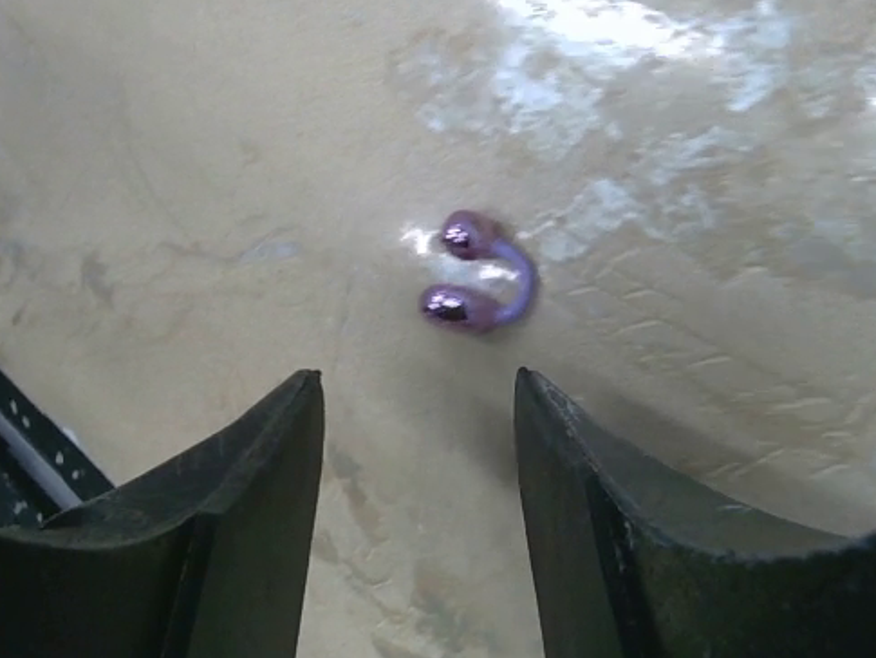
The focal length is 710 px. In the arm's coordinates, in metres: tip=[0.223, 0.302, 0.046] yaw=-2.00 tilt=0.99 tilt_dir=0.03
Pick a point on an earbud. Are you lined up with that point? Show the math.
Earbud: at (459, 308)
Spot straight below the gripper: (499, 367)
Offset right in the picture ≈ -0.005 m
Offset up in the picture ≈ 0.015 m
Picture right, in the arm's axes = (cos(yaw), sin(yaw)) = (cos(-2.00), sin(-2.00)) = (-0.416, -0.909)
Picture up, in the arm's axes = (-sin(yaw), cos(yaw)) = (0.909, -0.416)
Move = offset right * picture right + offset up * picture up = -0.005 * (-0.416, -0.909) + 0.015 * (0.909, -0.416) = (0.016, -0.002) m
Target = tip + move = (0.223, 0.302) + (0.016, -0.002) = (0.239, 0.300) m
Distance to move = sqrt(0.016^2 + (-0.002)^2) = 0.016 m
Lined up (within 0.02 m)? 0.016 < 0.02, so yes
